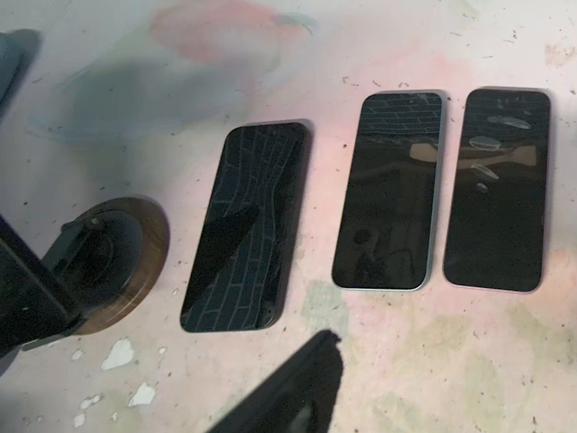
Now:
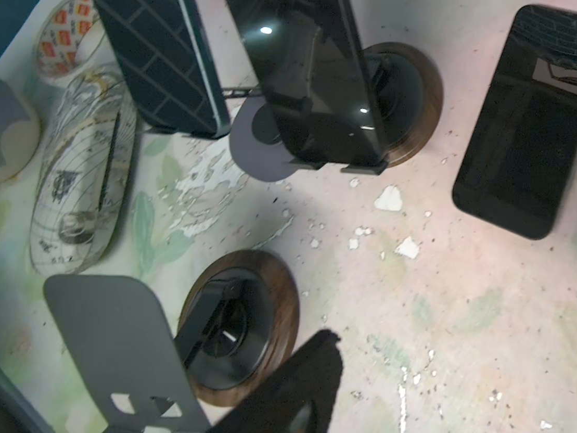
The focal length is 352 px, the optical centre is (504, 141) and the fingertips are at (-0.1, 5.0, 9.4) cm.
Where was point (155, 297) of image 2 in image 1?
out of view
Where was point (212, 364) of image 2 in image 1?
out of view
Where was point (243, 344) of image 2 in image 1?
out of view
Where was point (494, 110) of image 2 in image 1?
[217, 227]
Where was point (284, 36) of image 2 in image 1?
out of view
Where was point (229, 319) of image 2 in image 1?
out of view
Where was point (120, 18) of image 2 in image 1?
out of view
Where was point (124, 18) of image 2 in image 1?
out of view
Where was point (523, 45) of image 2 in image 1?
[234, 163]
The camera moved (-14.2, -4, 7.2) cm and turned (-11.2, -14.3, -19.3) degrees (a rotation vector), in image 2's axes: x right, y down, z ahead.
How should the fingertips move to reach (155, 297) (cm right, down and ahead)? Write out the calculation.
In image 1: out of view, so can't triangulate
Depth by eye ~ 16.9 cm
Right of the camera ~ -16.9 cm
Down from the camera ~ 7.0 cm
Offset = (right, down, depth) - fingertips = (-16.9, 7.0, 16.9) - (-0.1, 5.0, 9.4) = (-16.8, 2.0, 7.5) cm
Between the fingers? no
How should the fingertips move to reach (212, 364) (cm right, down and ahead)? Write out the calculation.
In image 1: out of view, so can't triangulate
Depth by eye ~ 23.4 cm
Right of the camera ~ -19.6 cm
Down from the camera ~ 13.9 cm
Offset = (right, down, depth) - fingertips = (-19.6, 13.9, 23.4) - (-0.1, 5.0, 9.4) = (-19.5, 8.9, 14.0) cm
Between the fingers? no
